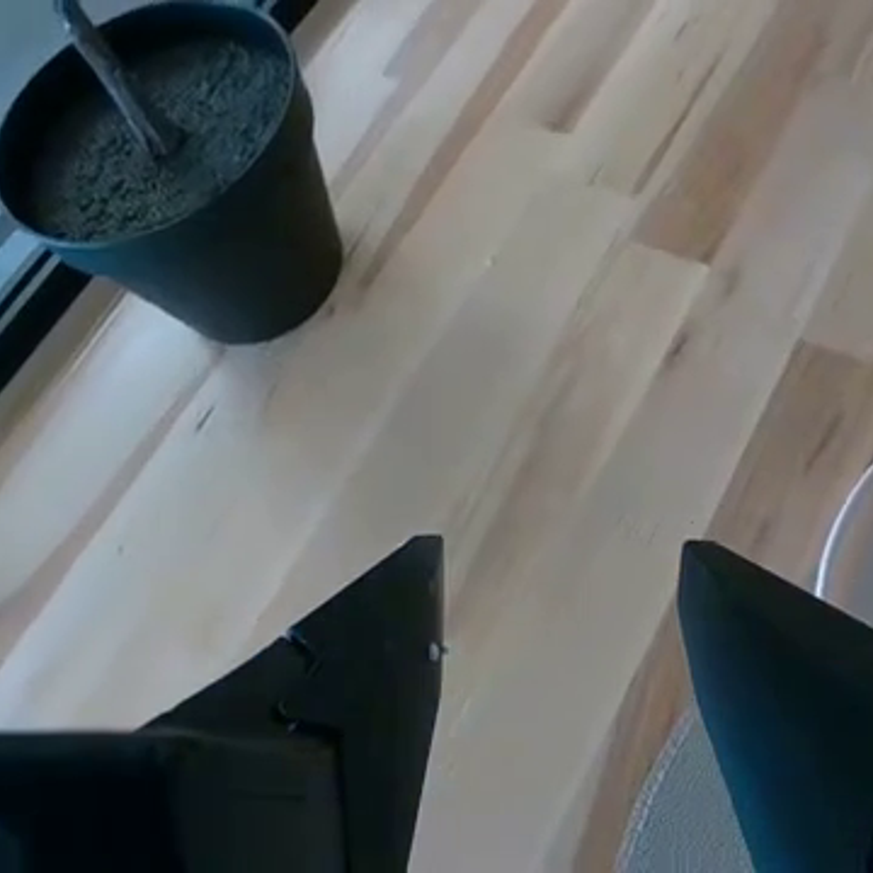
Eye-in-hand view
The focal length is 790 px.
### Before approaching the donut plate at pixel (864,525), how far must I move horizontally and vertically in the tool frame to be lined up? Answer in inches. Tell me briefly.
Shift 4.5 inches to the right and 2.6 inches down.

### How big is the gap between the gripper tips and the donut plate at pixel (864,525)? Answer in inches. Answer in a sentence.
Distance from the claw tips to the donut plate at pixel (864,525) is estimated at 7.9 inches.

